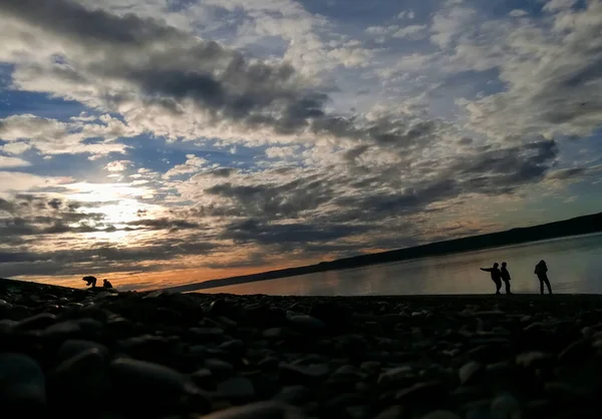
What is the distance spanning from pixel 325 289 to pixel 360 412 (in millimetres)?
50623

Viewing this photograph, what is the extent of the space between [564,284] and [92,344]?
27563 mm

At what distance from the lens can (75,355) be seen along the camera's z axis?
3078 mm

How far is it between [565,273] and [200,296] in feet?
82.7

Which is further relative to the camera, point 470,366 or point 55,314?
point 55,314

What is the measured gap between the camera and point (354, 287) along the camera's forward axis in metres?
49.6

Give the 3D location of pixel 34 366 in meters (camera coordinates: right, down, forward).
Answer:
(-1.56, 0.92, 2.73)

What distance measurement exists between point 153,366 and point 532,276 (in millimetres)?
35375

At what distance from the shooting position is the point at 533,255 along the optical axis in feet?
218

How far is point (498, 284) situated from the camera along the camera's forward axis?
70.8ft

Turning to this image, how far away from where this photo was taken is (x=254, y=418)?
8.02 feet

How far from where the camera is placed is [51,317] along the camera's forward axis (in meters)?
3.95

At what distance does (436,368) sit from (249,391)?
5.72 feet

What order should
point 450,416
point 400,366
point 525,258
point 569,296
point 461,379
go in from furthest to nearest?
point 525,258 > point 569,296 > point 400,366 > point 461,379 > point 450,416

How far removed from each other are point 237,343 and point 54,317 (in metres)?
1.63

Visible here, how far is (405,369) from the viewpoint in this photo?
12.5 feet

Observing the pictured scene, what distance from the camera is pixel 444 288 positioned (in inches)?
1257

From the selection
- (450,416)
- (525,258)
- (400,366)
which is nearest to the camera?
(450,416)

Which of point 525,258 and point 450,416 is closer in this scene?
point 450,416

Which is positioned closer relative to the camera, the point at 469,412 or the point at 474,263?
the point at 469,412

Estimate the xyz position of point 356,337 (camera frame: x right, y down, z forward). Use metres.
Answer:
(0.64, 1.47, 5.36)

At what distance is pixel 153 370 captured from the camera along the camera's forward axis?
9.86ft

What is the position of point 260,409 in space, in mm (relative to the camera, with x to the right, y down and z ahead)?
(-223, 1098, 2557)
